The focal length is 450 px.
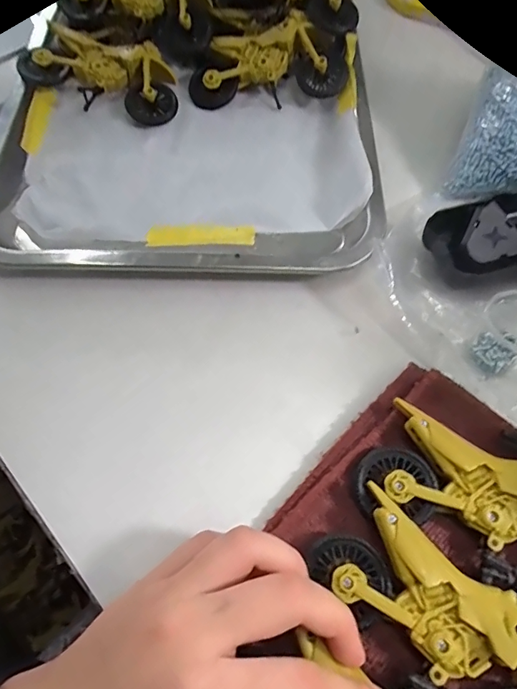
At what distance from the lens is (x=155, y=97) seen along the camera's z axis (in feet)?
1.130

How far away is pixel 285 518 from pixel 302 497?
1.3 centimetres

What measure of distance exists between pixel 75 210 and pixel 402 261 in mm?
217

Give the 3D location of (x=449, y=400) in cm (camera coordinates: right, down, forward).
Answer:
(10.1, 2.9, 23.7)

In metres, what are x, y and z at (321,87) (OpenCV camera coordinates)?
(0.049, -0.199, 0.347)

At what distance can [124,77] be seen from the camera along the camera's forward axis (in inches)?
13.77

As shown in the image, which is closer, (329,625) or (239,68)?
(329,625)

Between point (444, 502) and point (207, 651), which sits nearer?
point (207, 651)

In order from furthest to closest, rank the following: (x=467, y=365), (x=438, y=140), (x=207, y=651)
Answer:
(x=438, y=140) → (x=467, y=365) → (x=207, y=651)

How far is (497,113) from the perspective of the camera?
29.4cm

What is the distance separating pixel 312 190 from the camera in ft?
1.047

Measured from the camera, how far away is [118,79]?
347 mm

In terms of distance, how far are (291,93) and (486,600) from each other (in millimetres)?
364

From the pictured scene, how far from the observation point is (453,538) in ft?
0.698

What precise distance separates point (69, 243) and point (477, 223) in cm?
24.7

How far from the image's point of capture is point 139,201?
310mm

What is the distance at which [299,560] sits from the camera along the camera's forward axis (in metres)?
0.185

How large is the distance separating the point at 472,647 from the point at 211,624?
0.351 ft

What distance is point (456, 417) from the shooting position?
0.234m

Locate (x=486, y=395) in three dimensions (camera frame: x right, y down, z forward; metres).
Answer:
(0.126, 0.028, 0.249)

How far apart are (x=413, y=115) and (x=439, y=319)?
17.2 centimetres

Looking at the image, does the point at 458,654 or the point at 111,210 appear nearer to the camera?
the point at 458,654

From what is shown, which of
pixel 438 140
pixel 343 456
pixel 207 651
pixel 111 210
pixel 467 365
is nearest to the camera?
pixel 207 651
